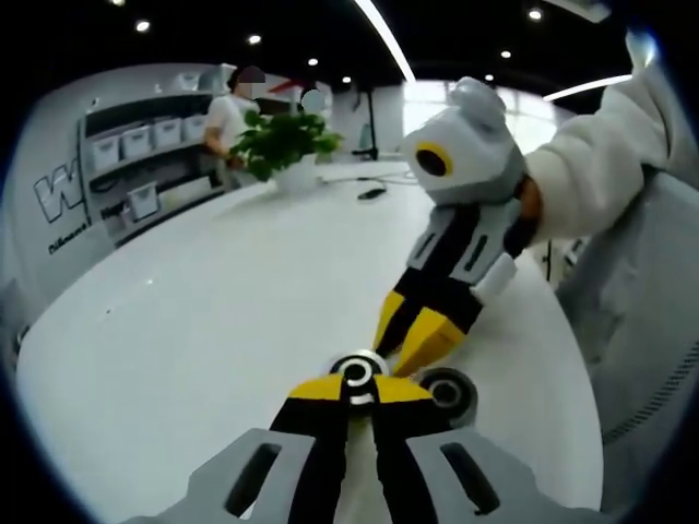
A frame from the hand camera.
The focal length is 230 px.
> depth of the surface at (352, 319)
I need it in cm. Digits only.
20.0
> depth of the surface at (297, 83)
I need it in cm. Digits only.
306.9
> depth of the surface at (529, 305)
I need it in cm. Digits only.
18.7
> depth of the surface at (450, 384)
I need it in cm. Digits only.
11.4
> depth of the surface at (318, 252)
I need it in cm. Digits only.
31.9
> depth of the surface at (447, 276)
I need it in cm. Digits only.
14.0
